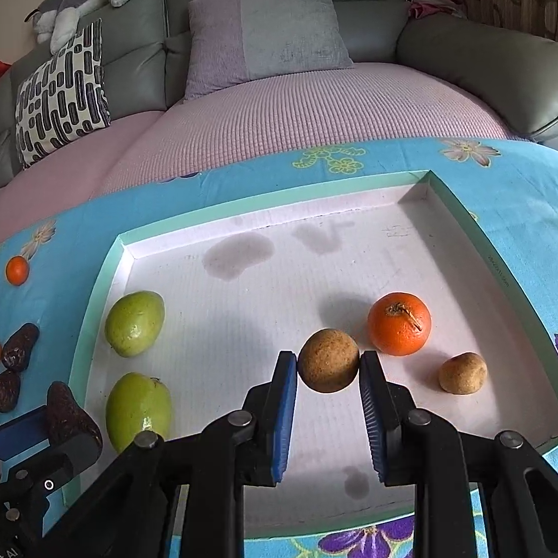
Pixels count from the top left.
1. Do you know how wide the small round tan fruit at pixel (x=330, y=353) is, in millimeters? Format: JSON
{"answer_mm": 24}
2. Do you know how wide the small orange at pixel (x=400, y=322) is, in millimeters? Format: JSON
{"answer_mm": 34}
